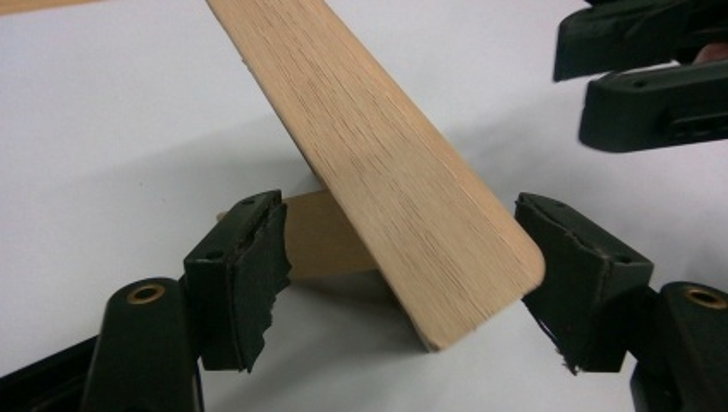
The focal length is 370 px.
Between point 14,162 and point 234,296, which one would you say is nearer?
point 234,296

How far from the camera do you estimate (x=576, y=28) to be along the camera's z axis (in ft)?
0.403

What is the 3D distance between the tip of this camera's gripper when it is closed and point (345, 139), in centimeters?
3.8

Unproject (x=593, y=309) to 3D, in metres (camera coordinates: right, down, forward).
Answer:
(0.043, 0.020, 0.070)

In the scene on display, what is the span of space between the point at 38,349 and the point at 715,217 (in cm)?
41.0

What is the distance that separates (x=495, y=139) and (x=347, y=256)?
169 millimetres

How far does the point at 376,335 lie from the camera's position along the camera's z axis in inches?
7.01

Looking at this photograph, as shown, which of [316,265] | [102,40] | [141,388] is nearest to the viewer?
[141,388]

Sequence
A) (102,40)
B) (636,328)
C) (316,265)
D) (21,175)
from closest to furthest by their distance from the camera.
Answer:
(636,328), (316,265), (21,175), (102,40)

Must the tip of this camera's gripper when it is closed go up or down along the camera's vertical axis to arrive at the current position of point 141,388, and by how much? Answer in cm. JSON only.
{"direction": "down", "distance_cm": 1.7}

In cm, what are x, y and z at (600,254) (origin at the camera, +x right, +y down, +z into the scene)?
(4.4, 0.9, 6.9)

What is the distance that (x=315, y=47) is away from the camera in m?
0.099

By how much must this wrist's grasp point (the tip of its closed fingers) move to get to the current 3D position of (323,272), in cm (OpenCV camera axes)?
(-2.7, 2.1, 4.9)

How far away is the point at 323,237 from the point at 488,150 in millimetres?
164

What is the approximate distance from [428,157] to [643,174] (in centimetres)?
28.2

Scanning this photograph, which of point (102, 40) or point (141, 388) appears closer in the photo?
point (141, 388)

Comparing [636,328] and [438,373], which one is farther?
[438,373]

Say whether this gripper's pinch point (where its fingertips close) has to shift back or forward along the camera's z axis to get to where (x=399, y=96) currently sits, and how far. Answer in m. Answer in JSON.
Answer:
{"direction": "back", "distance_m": 0.023}

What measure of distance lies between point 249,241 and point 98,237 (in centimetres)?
14.3

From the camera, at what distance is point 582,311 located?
0.072m

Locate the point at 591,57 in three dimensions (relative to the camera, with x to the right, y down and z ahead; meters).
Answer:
(0.079, -0.052, 0.128)

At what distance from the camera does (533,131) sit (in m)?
0.285

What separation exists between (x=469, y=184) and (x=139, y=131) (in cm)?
20.8

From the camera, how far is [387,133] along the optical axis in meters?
0.086

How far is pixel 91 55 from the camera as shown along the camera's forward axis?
240mm

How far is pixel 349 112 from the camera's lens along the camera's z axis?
89 mm

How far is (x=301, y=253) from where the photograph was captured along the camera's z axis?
156 mm
